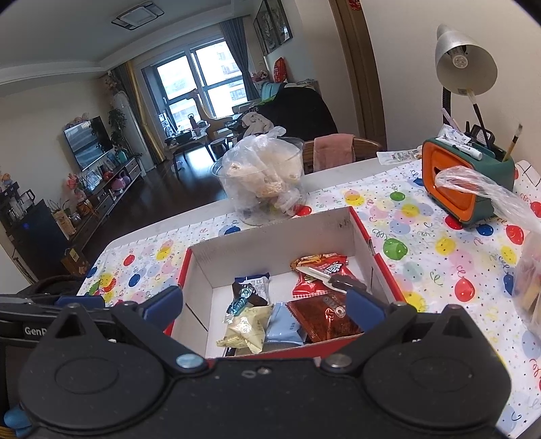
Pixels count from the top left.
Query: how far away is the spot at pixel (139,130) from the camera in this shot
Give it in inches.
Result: 164 in.
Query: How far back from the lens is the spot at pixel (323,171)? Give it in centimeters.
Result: 74 cm.
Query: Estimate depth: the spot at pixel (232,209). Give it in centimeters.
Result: 71 cm.
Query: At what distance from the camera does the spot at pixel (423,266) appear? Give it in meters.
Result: 0.36 m.
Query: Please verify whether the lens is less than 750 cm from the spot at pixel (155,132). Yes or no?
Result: Yes.
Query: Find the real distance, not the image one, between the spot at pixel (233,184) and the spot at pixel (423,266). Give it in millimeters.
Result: 422 mm.
